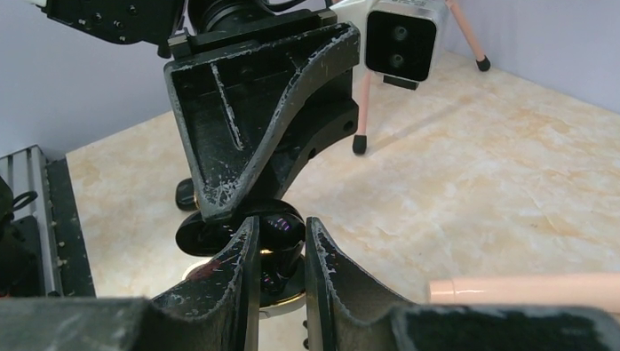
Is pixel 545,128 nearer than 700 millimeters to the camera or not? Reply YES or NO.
YES
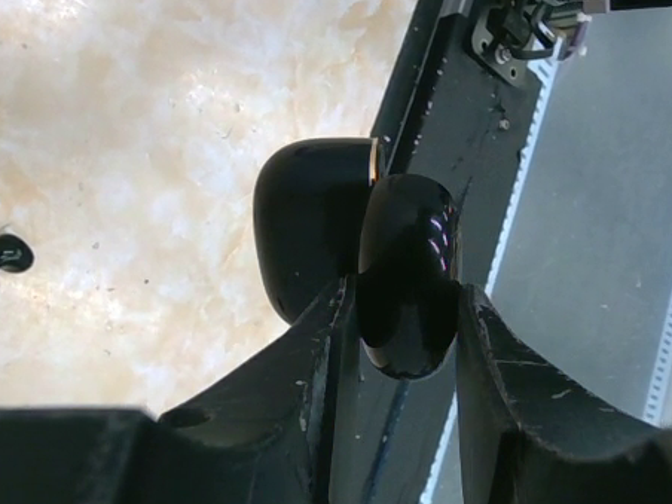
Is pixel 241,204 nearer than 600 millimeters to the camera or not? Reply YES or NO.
YES
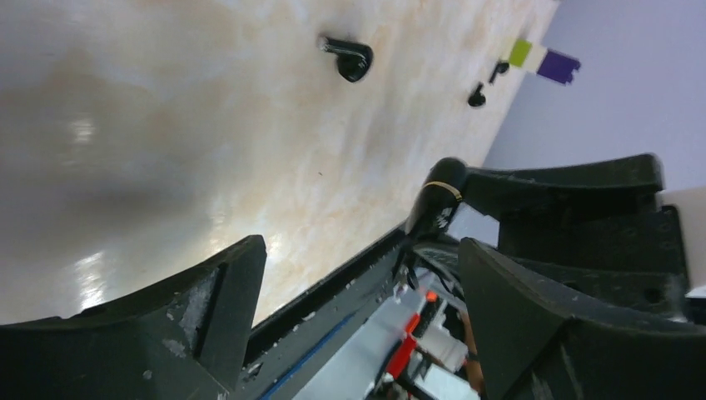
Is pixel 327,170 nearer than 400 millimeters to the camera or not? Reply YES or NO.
YES
